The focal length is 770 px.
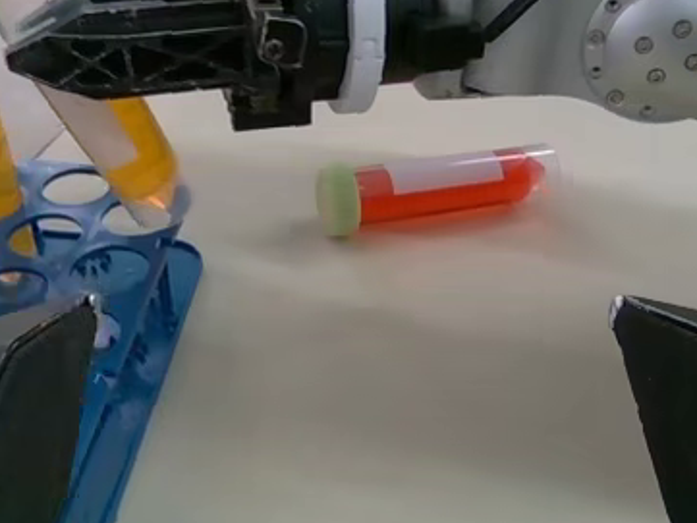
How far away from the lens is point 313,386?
0.297 meters

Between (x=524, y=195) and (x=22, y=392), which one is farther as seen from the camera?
(x=524, y=195)

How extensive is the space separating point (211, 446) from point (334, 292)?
0.097 m

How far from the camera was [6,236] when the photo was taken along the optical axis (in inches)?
11.00

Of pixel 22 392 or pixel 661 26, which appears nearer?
pixel 22 392

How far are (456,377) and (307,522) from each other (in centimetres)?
8.6

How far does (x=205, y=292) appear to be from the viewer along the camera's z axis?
1.118 feet

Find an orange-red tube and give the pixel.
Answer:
(441, 186)

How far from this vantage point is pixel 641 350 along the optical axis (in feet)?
0.329

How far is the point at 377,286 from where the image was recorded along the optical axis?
0.346 metres

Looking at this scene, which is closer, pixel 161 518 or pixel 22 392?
pixel 22 392

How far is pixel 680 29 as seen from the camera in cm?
24.8

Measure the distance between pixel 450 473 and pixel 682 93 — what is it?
5.90 inches

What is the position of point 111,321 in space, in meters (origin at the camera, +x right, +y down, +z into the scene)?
(-0.082, 0.021, 0.259)

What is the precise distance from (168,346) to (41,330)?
0.708ft

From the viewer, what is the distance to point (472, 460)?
26.9 centimetres

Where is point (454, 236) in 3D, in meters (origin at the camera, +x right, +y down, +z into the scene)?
(0.051, -0.012, 0.377)

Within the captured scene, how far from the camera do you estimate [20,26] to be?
230 millimetres
